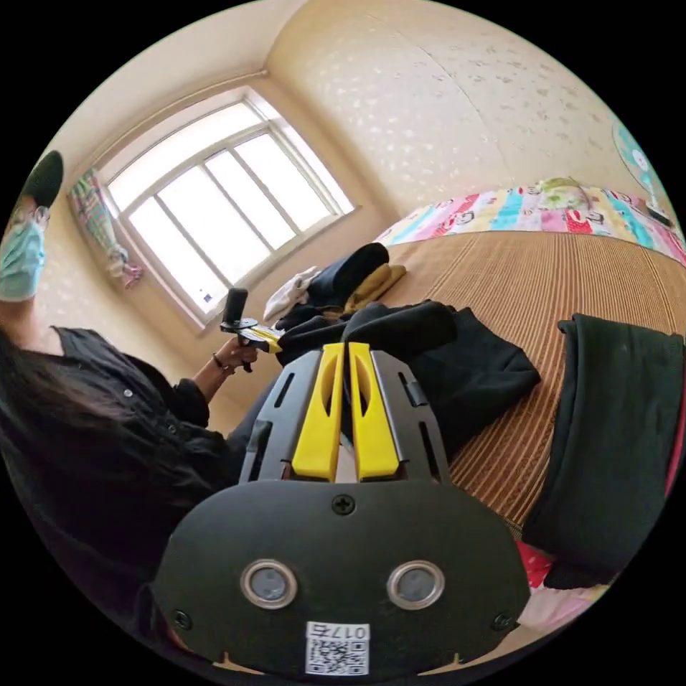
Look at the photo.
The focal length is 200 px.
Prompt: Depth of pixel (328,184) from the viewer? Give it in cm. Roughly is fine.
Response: 170 centimeters.

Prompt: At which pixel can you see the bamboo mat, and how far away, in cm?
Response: (515,285), 40 centimeters

